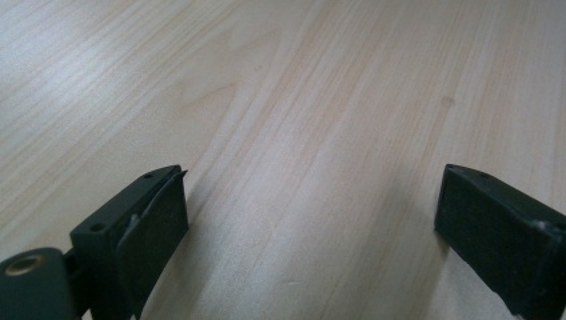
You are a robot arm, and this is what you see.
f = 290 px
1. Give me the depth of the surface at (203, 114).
Roughly 4.8 in.
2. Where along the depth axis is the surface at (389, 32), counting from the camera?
Its depth is about 5.8 in.
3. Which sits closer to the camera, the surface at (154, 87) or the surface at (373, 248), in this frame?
The surface at (373, 248) is closer to the camera.
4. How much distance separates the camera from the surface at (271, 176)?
Somewhere near 4.3 in.
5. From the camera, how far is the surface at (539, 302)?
The camera is 2.4 in from the surface at (539, 302).
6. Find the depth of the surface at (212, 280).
Around 3.7 in.
